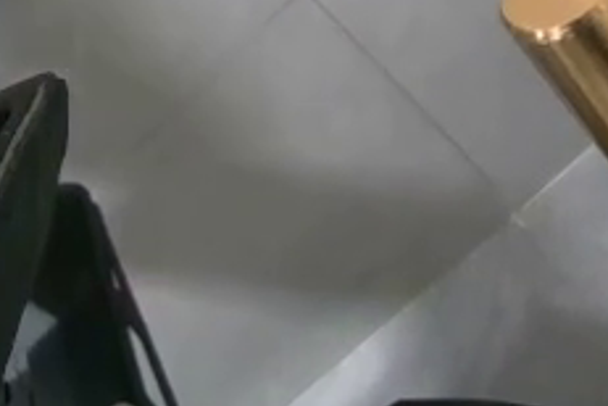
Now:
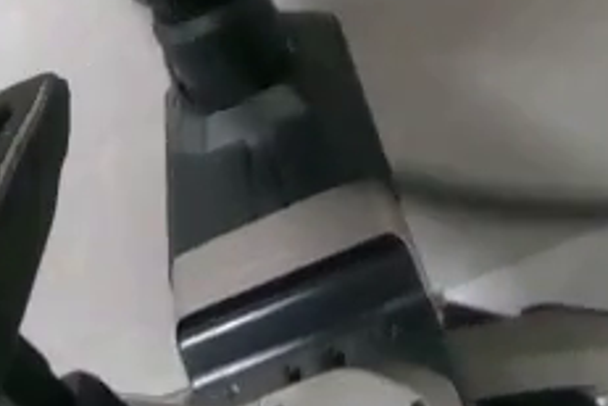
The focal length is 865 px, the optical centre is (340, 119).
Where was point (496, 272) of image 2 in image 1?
[394, 318]
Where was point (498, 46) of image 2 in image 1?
[303, 119]
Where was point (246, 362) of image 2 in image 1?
out of view
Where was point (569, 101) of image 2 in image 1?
[400, 145]
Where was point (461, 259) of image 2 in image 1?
[356, 316]
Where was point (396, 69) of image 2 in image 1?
[207, 174]
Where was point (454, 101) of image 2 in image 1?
[281, 182]
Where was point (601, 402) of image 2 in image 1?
out of view
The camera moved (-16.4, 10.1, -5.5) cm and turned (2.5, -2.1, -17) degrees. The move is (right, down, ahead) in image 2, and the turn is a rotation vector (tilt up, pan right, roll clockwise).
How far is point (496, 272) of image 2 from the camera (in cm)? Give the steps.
In image 1: (394, 318)
Lens distortion: small
With the camera's turn undone = (394, 318) rotated by (-2.5, 2.1, 17) degrees = (359, 370)
Shift in x = 359 - 496 = -137 px
Pixels from centre = 359 - 340 = 19 px
Depth = (focal length × move right - pixels from centre × move ahead) / shift = (865 × (-16.4) - 19 × (-5.5)) / (-137) = (-14186 - (-104.5)) / (-137) = -14081.5 / (-137) = 102.8 cm
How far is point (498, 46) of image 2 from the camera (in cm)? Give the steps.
In image 1: (303, 119)
Lens distortion: small
With the camera's turn undone = (303, 119) rotated by (-2.5, 2.1, 17) degrees = (330, 150)
Shift in x = 330 - 498 = -168 px
Pixels from centre = 330 - 340 = -10 px
Depth = (focal length × move right - pixels from centre × move ahead) / shift = (865 × (-16.4) - (-10) × (-5.5)) / (-168) = (-14186 - 55) / (-168) = -14241 / (-168) = 84.8 cm
